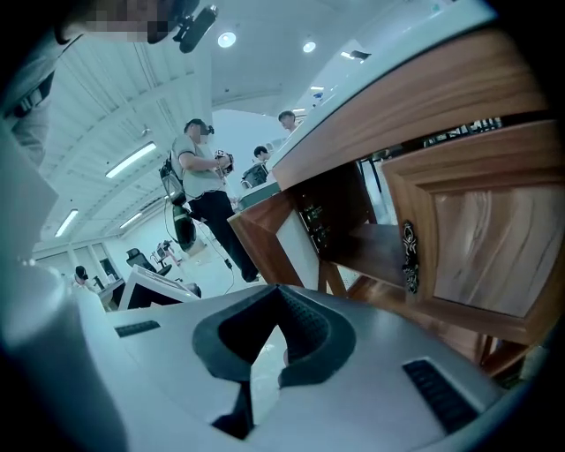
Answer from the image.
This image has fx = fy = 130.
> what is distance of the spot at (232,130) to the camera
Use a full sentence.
In camera coordinates, the spot at (232,130) has a depth of 9.9 feet.
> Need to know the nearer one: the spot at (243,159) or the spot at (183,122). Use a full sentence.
Depth-wise, of the spot at (243,159) and the spot at (183,122), the nearer is the spot at (183,122).
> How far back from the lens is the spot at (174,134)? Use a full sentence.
Seen from the camera, the spot at (174,134) lies at a depth of 7.0 feet.
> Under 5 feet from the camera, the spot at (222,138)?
No
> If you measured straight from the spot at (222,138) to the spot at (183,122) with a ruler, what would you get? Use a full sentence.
A string stretched from the spot at (222,138) to the spot at (183,122) would measure 3.4 feet.
